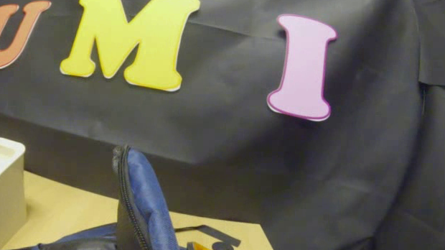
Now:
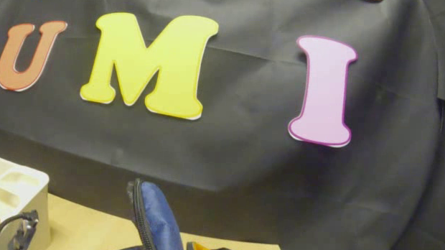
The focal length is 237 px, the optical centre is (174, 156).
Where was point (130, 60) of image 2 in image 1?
[111, 35]
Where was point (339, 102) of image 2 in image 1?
[319, 77]
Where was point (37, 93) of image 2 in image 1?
[17, 70]
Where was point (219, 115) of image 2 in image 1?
[199, 87]
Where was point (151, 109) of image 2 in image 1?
[130, 81]
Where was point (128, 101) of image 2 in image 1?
[108, 74]
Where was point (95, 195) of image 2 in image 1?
[72, 170]
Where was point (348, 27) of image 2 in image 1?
[329, 9]
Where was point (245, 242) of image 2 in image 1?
[226, 220]
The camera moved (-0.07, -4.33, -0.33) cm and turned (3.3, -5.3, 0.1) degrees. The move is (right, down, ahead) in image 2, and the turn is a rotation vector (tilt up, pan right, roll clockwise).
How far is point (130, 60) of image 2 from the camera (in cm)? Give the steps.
Match in image 1: (111, 35)
Lens distortion: too large to triangulate
Estimated depth ≈ 56.6 cm
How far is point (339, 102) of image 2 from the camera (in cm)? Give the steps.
Match in image 1: (319, 77)
Lens distortion: too large to triangulate
Estimated depth ≈ 41.4 cm
